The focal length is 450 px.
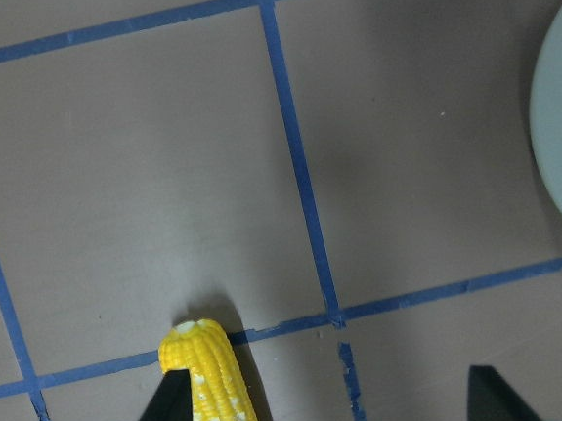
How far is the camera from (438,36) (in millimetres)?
320

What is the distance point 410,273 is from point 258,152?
0.476 feet

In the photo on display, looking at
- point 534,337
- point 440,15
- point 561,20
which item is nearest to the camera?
point 561,20

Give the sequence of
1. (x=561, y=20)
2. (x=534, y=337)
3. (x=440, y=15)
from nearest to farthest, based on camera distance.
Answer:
(x=561, y=20), (x=440, y=15), (x=534, y=337)

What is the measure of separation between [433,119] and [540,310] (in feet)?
0.552

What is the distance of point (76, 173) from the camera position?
331mm

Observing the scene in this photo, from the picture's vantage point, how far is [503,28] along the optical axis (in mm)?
320

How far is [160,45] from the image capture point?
0.321 m

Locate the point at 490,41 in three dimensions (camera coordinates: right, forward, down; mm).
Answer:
(149, 321, -121)

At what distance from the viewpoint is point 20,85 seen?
12.76 inches

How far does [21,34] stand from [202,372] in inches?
10.40

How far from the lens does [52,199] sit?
33.3 cm

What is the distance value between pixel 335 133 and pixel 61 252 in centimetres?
22.0

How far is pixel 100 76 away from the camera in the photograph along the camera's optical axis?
323 mm

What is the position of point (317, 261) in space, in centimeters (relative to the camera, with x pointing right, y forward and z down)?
(2.7, 33.8, 3.8)

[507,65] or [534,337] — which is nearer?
[507,65]

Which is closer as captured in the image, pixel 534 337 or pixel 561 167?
pixel 561 167

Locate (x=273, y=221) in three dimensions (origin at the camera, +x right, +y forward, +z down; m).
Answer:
(-0.006, 0.335, 0.008)

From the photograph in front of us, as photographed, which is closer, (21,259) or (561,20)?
(561,20)

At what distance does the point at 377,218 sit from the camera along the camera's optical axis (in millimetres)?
334

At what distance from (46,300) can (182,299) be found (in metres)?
0.101

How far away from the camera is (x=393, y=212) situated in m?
0.334

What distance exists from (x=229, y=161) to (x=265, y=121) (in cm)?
3.9
